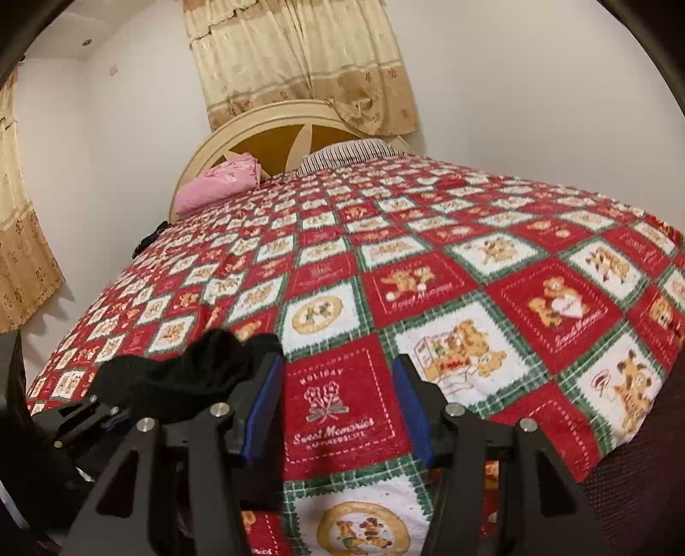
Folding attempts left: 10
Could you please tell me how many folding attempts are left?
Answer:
There are 10 folding attempts left.
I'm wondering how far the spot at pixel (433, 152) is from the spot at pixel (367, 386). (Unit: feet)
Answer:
about 6 feet
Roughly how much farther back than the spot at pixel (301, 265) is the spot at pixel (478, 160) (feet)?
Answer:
about 4 feet
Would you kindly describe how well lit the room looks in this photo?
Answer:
Bright and evenly lit
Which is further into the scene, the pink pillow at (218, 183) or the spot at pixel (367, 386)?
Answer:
the pink pillow at (218, 183)
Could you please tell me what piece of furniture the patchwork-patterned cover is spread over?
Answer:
The bed
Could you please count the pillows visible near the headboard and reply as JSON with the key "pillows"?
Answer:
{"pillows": 2}
